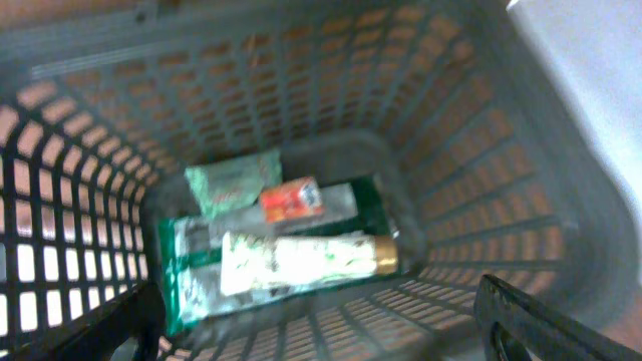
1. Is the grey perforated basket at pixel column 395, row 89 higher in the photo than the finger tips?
Yes.
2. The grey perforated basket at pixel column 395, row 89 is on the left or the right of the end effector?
right
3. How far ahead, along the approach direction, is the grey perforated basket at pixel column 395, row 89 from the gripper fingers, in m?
Estimated 0.322 metres.
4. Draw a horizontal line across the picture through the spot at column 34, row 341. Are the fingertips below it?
No.
